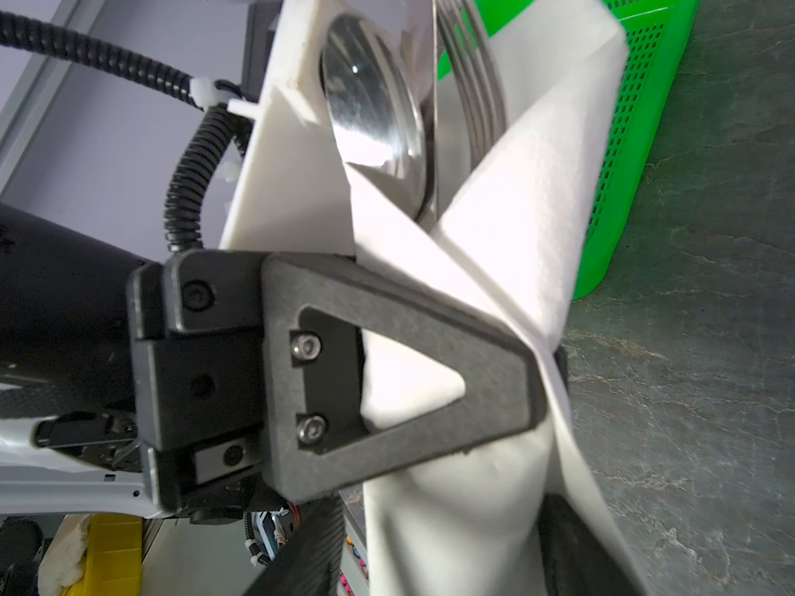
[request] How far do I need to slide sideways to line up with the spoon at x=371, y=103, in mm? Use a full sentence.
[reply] In the left-right direction, the spoon at x=371, y=103 is displaced from the claw by 17 mm to the left.
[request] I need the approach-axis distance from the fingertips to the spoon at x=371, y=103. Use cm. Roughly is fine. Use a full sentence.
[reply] The remaining forward travel before the fingers are even with the spoon at x=371, y=103 is 5 cm.
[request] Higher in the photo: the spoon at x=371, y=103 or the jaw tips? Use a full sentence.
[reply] The spoon at x=371, y=103 is higher in the photo.
